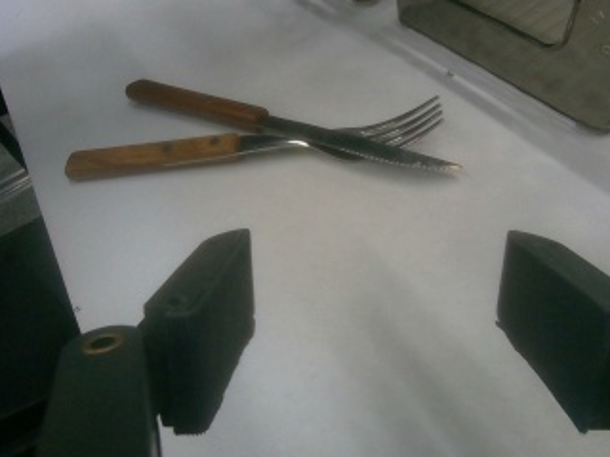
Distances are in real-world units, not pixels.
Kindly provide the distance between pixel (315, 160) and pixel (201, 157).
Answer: Straight-line distance, pixel (315, 160) to pixel (201, 157): 59mm.
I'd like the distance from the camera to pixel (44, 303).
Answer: The camera sees pixel (44, 303) at a depth of 242mm.
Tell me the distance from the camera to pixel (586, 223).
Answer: Pixel (586, 223) is at a depth of 166mm.
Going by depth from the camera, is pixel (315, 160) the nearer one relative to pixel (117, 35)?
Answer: yes
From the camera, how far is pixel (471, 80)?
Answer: The photo places pixel (471, 80) at a depth of 223mm.
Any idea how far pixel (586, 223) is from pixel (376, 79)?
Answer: Between pixel (586, 223) and pixel (376, 79), the distance is 137mm.
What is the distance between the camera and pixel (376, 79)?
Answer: Pixel (376, 79) appears at a camera distance of 240mm.
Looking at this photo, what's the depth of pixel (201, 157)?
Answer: The depth of pixel (201, 157) is 218mm.
